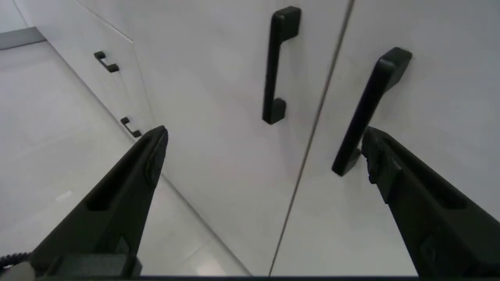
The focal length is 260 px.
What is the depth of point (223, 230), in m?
0.575
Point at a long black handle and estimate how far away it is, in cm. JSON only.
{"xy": [391, 65], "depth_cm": 13.5}
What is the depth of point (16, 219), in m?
0.779
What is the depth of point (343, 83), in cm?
18.4
